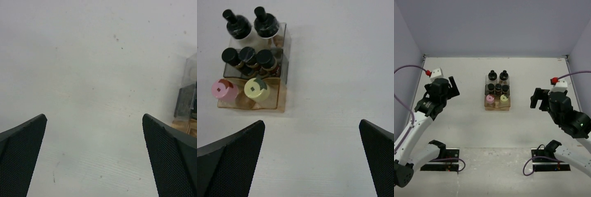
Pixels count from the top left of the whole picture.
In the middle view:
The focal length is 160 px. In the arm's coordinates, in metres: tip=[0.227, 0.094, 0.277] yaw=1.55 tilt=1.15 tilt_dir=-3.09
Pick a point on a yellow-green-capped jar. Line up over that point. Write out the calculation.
Yellow-green-capped jar: pixel (257, 89)
Where the gripper would land: (330, 136)
Error right in the image ≈ -0.146 m
Error up in the image ≈ 0.093 m
Image right, in the arm's axes = (cos(yaw), sin(yaw)) = (cos(1.55), sin(1.55)) = (0.021, 1.000)
Image up, in the arm's axes = (-sin(yaw), cos(yaw)) = (-1.000, 0.021)
Move = error right × image right + error up × image up = -0.146 × (0.021, 1.000) + 0.093 × (-1.000, 0.021) = (-0.096, -0.144) m
Goal = tip + move = (0.227, 0.094) + (-0.096, -0.144) = (0.131, -0.050) m
Length of the move = √((-0.096)² + (-0.144)²) = 0.173 m
Already lined up (within 0.02 m)? 0.173 ≥ 0.02, so no
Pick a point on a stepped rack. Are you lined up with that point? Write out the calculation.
Stepped rack: pixel (281, 100)
Where the gripper would land: (330, 136)
Error right in the image ≈ -0.118 m
Error up in the image ≈ 0.087 m
Image right, in the arm's axes = (cos(yaw), sin(yaw)) = (cos(1.55), sin(1.55)) = (0.021, 1.000)
Image up, in the arm's axes = (-sin(yaw), cos(yaw)) = (-1.000, 0.021)
Move = error right × image right + error up × image up = -0.118 × (0.021, 1.000) + 0.087 × (-1.000, 0.021) = (-0.089, -0.116) m
Goal = tip + move = (0.227, 0.094) + (-0.089, -0.116) = (0.138, -0.022) m
Length of the move = √((-0.089)² + (-0.116)²) = 0.146 m
Lined up (within 0.02 m)? 0.146 ≥ 0.02, so no
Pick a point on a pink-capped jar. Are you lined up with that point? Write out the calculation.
Pink-capped jar: pixel (222, 89)
Where the gripper would land: (330, 136)
Error right in the image ≈ -0.230 m
Error up in the image ≈ 0.097 m
Image right, in the arm's axes = (cos(yaw), sin(yaw)) = (cos(1.55), sin(1.55)) = (0.021, 1.000)
Image up, in the arm's axes = (-sin(yaw), cos(yaw)) = (-1.000, 0.021)
Move = error right × image right + error up × image up = -0.230 × (0.021, 1.000) + 0.097 × (-1.000, 0.021) = (-0.102, -0.228) m
Goal = tip + move = (0.227, 0.094) + (-0.102, -0.228) = (0.125, -0.134) m
Length of the move = √((-0.102)² + (-0.228)²) = 0.250 m
Lined up (within 0.02 m)? 0.250 ≥ 0.02, so no
